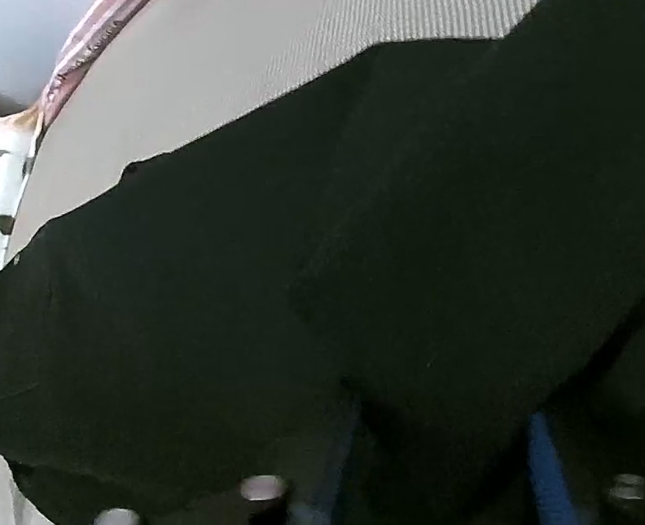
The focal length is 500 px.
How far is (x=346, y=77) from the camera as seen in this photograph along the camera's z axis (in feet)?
0.69

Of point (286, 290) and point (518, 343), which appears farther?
point (286, 290)

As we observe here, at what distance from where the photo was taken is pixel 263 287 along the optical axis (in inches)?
7.68

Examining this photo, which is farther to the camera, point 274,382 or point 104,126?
point 104,126

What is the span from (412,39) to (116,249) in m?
0.20

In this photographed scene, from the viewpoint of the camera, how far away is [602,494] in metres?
0.06

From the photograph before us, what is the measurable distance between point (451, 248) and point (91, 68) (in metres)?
0.64

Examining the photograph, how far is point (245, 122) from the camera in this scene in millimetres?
244

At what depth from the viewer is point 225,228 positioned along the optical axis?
0.733 ft

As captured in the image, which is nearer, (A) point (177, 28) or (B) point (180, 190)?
(B) point (180, 190)

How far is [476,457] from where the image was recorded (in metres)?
0.11

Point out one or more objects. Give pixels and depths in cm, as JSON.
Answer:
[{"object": "pants", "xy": [568, 198], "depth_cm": 10.4}]

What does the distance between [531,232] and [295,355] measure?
9.6 centimetres

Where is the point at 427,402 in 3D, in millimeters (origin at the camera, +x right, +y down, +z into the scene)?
(25, 34, 117)

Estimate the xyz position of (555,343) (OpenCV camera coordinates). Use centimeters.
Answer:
(5.0, 1.8, 10.0)

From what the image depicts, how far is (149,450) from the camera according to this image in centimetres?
21.4

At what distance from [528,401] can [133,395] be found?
19.1 cm

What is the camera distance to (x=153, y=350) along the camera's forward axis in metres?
0.23
